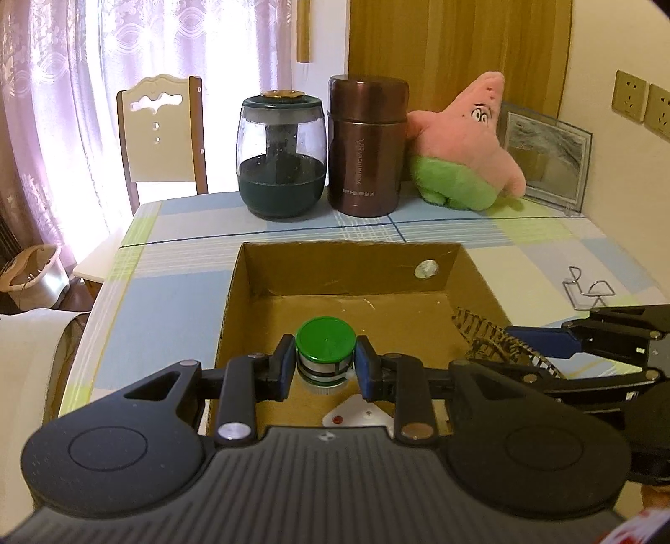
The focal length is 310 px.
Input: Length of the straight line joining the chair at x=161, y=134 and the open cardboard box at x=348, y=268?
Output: 95.4 centimetres
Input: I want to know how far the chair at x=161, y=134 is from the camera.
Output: 89.9 centimetres
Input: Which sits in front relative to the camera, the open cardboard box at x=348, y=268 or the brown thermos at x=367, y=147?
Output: the open cardboard box
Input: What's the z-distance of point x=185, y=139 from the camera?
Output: 89.0 centimetres
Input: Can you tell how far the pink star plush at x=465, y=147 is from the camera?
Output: 39.4 centimetres
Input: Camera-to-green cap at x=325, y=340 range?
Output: 14.5 centimetres
